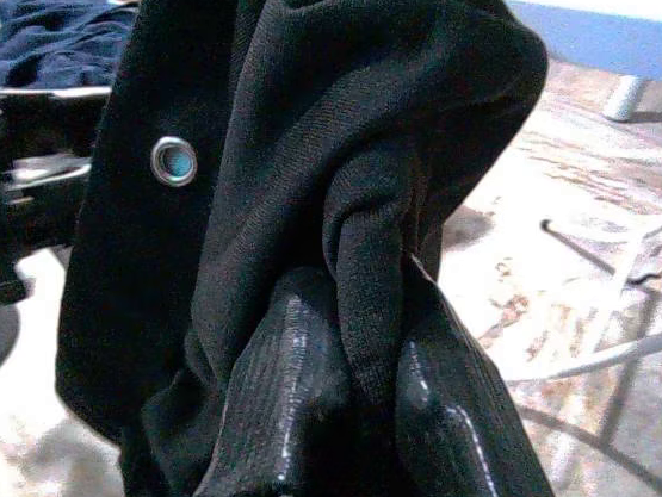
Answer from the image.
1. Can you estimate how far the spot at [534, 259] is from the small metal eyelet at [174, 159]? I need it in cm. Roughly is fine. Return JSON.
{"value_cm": 112}
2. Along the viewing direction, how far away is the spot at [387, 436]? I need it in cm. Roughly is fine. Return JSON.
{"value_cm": 6}
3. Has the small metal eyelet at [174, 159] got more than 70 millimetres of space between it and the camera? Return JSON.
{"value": true}
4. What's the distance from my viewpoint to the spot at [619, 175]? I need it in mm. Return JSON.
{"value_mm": 1330}
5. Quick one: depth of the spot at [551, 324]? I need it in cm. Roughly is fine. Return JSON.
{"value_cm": 99}
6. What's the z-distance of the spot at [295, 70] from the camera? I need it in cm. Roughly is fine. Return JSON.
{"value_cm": 8}
